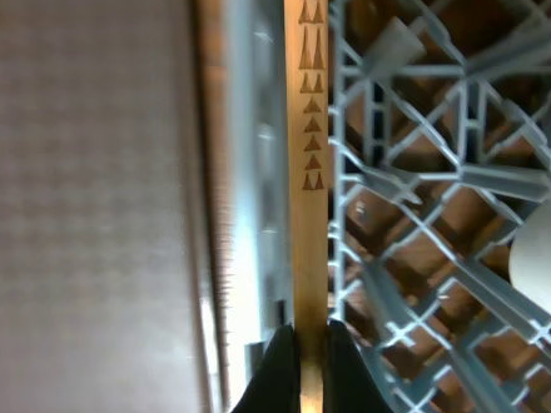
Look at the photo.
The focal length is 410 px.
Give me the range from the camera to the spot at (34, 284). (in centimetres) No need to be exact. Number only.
25
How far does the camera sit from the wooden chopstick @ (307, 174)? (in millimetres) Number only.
82
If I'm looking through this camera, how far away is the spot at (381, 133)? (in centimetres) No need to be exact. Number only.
22
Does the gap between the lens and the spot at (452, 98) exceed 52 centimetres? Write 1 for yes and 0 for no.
0
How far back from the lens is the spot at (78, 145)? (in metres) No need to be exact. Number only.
0.24
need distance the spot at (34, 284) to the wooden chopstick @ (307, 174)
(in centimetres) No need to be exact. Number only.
24
